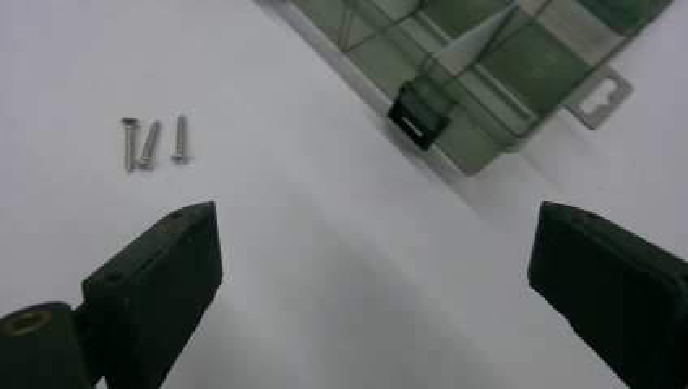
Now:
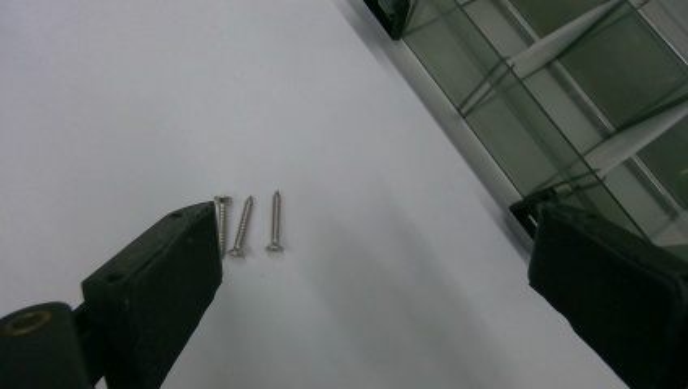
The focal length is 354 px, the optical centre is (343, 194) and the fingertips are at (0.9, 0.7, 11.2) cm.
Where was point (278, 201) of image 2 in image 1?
[183, 122]
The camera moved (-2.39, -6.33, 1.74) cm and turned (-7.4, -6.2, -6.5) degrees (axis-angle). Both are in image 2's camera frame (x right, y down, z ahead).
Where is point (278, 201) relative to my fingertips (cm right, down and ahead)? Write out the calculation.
Match in image 1: (183, 122)
Lens distortion: small
Corrected for the turn = (183, 122) rotated by (7.4, 6.2, 6.5) degrees = (234, 61)
Parallax in y = 61 - 201 = -140 px
Pixels from centre = 61 - 194 = -133 px
Depth = (focal length * move down - pixels from centre * move ahead) / parallax = (354 * (-6.33) - (-133) * 1.74) / (-140) = (-2240.82 - (-231.42)) / (-140) = -2009.4 / (-140) = 14.4 cm
Right of the camera = (x - centre x) * depth / focal length = (278 - 343) * 14.4 / 354 = -2.6 cm
Down from the camera = (y - centre y) * depth / focal length = (201 - 194) * 14.4 / 354 = 0.3 cm
From the fingertips = (right, down, depth) - fingertips = (-2.6, 0.3, 14.4) - (0.9, 0.7, 11.2) = (-3.5, -0.4, 3.2) cm
If I closed now, would that point be between the fingertips? no
